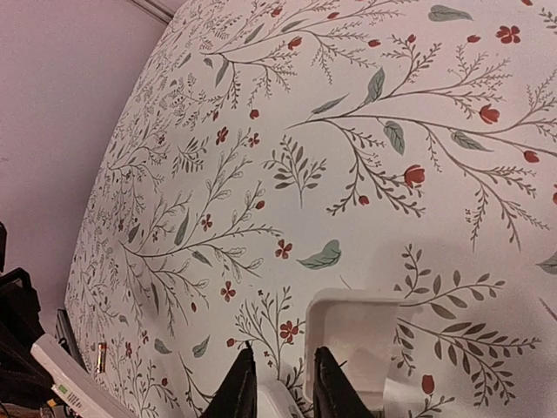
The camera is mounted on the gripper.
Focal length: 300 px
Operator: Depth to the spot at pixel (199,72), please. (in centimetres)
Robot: 33.0 centimetres
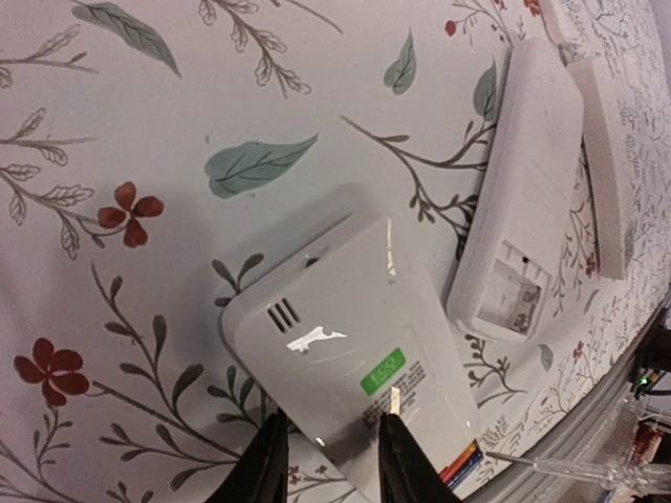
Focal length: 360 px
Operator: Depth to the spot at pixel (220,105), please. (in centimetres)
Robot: 8.2 centimetres
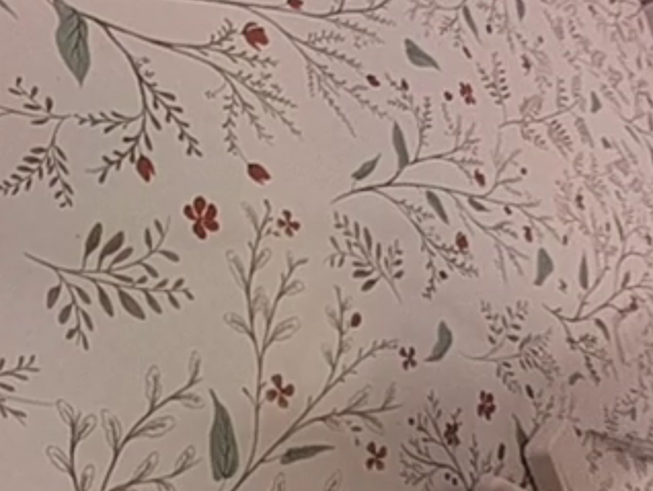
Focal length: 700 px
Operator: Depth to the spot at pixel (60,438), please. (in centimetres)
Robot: 22.1 centimetres
